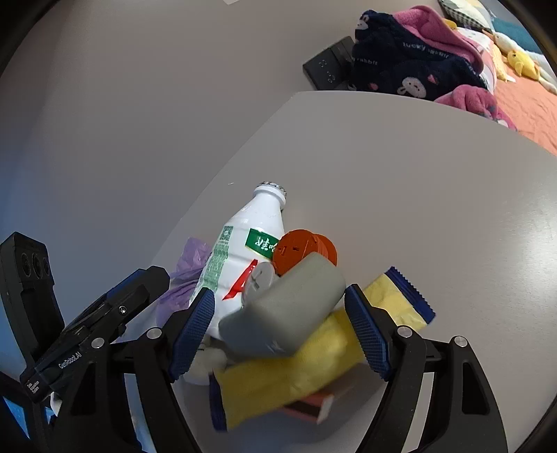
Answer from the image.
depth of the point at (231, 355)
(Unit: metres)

0.154

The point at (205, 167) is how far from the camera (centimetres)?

32.0

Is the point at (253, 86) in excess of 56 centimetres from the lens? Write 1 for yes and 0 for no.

0

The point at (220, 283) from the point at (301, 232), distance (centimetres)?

7.2

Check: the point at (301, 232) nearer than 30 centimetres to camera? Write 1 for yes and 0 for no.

1

